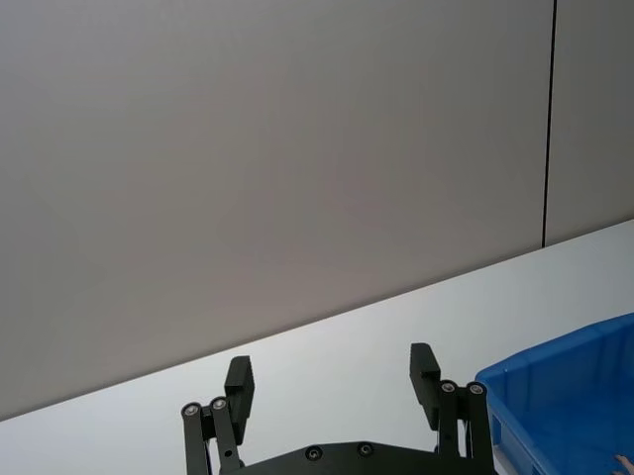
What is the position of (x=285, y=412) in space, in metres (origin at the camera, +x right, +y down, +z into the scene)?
(-0.036, 0.199, 0.428)

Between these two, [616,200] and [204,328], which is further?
[616,200]

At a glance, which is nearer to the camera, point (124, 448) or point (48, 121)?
point (48, 121)

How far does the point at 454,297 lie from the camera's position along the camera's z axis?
527 mm

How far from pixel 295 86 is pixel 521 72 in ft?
0.904

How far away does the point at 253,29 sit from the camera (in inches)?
15.17

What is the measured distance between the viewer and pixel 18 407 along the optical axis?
50.4 centimetres

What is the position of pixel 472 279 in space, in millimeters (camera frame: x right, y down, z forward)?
(217, 68, 550)

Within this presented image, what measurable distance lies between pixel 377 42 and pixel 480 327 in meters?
0.352

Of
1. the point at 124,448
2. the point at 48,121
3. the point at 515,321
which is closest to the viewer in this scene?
the point at 48,121

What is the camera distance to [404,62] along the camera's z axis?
43.1 cm

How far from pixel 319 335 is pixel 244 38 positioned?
0.364m

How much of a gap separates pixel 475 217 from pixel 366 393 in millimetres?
283

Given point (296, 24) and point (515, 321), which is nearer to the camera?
point (296, 24)

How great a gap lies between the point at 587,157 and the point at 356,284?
1.208 feet

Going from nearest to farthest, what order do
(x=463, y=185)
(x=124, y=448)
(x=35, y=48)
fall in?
(x=35, y=48) → (x=124, y=448) → (x=463, y=185)

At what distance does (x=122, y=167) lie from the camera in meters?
0.412

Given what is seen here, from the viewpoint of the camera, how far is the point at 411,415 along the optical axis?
395mm

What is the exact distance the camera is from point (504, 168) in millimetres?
518

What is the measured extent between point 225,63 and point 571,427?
473mm

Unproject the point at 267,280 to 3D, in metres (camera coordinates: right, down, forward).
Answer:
(-0.066, 0.064, 0.510)

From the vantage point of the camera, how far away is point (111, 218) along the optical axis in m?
0.433

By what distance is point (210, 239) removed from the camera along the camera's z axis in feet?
1.540
